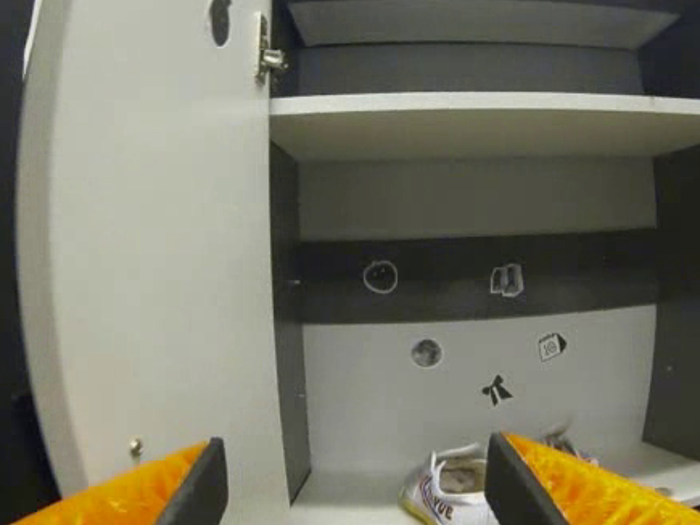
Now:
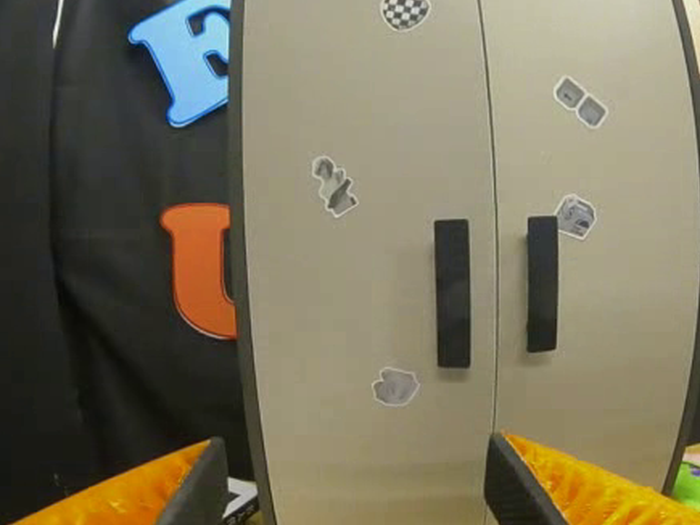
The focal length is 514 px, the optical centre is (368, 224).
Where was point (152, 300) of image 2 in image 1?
hidden
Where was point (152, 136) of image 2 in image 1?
hidden
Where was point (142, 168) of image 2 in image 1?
hidden
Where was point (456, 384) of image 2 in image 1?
hidden
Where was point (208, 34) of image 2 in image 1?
hidden
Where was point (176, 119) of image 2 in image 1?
hidden
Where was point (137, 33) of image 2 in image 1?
hidden
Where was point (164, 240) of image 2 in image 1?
hidden
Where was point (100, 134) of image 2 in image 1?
hidden
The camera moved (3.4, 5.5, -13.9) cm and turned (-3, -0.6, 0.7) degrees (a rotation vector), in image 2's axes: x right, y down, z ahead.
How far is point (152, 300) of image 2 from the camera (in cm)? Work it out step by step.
In image 1: hidden, so can't triangulate
Depth by eye ≈ 106.5 cm
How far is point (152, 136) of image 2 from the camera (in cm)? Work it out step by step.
In image 1: hidden, so can't triangulate
Depth by eye ≈ 107.9 cm
